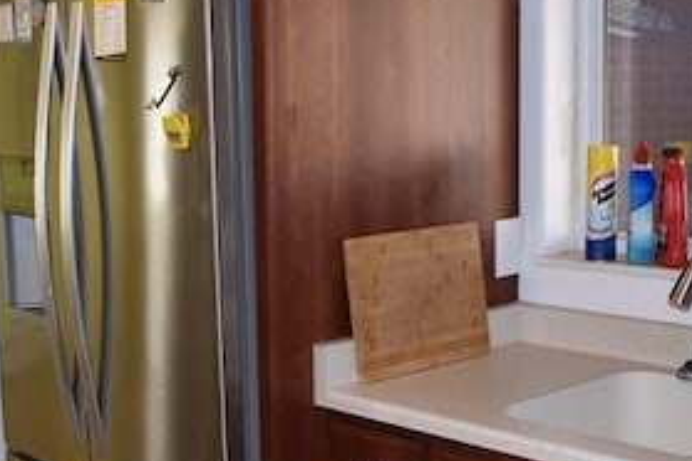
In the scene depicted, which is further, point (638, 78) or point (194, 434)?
point (638, 78)

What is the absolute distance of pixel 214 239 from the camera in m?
2.32

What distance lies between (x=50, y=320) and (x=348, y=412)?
28.5 inches

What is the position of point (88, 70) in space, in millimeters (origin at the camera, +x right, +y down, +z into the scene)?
(-509, -314, 2530)

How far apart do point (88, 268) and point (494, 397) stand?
881 mm

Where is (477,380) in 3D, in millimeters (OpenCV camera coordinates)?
(259, 296, 2453)

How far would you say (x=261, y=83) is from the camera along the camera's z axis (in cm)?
230

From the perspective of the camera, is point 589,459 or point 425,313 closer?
point 589,459

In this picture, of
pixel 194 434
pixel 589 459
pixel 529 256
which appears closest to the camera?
pixel 589 459

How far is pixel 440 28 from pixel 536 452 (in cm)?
97

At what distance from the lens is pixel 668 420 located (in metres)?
2.47

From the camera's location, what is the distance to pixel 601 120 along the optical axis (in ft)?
9.53

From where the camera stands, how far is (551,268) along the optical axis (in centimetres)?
280

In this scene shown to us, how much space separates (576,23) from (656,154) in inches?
14.8

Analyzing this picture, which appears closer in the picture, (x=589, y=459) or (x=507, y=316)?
(x=589, y=459)

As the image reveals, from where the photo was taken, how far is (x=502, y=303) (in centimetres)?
280

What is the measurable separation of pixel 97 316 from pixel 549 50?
45.0 inches

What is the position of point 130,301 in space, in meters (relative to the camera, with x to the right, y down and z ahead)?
(-0.43, 0.14, 2.49)

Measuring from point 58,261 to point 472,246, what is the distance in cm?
87

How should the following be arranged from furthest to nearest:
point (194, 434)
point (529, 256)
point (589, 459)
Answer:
point (529, 256) > point (194, 434) > point (589, 459)

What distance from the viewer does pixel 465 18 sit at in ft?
8.71

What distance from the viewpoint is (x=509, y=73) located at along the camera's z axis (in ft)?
9.17

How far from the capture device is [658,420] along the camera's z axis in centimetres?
249
